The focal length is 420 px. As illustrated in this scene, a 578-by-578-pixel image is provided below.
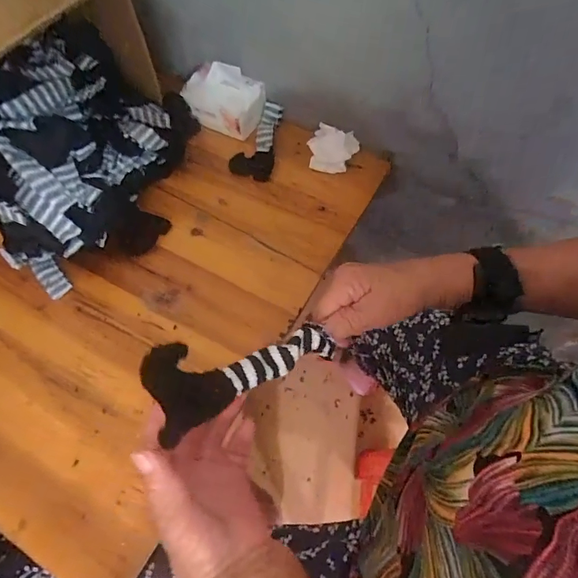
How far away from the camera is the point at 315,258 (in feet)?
2.148

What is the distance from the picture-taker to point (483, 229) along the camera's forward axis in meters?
0.742

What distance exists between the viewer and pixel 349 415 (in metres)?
0.999

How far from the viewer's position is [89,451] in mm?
531

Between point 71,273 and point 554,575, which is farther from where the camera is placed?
point 71,273

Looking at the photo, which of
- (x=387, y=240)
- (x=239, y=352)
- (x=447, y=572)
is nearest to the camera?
(x=447, y=572)

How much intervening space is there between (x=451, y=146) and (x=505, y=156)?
0.252ft

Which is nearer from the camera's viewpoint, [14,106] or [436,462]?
[436,462]

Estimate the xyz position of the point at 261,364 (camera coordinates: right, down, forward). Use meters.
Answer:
(-0.021, 0.057, 0.324)

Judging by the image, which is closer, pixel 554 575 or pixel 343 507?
pixel 554 575

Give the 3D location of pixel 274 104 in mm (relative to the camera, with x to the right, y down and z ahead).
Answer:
(-26, -334, 767)

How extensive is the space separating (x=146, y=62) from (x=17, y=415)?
586 mm

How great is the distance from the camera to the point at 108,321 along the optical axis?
0.616 m

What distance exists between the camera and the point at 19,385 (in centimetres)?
57.4

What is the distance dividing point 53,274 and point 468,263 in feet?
1.911

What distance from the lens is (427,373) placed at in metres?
0.537

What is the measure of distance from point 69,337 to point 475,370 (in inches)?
21.28

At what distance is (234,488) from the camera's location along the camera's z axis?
32.5 cm

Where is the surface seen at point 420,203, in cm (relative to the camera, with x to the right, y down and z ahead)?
(23.7, -15.5, 76.6)

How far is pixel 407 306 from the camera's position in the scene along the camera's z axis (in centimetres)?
35.3

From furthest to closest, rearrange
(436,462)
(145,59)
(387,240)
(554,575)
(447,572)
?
1. (387,240)
2. (145,59)
3. (436,462)
4. (447,572)
5. (554,575)

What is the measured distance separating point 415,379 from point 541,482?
31.9 cm

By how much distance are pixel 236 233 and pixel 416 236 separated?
1.194 ft
